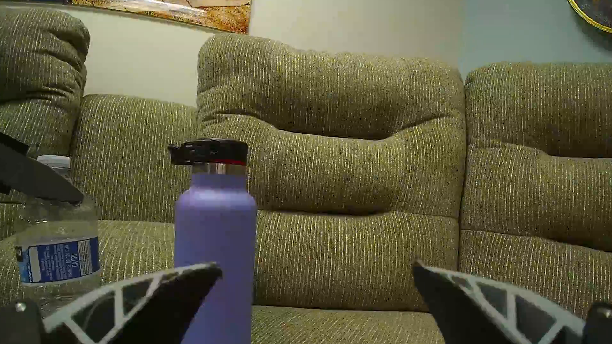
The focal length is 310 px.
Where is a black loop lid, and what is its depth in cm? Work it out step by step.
Pixel: (199, 151)
Edges: (169, 151), (247, 152)
Apparent size = sqrt((247 - 169)**2 + (152 - 151)**2) = 78 px
Actual size ~ 7.0 cm
Distance from the camera = focal length * actual size / apparent size = 310 * 7.0 / 78 = 27.8 cm
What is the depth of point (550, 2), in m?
1.151
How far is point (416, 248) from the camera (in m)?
0.671
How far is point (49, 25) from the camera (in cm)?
58.4
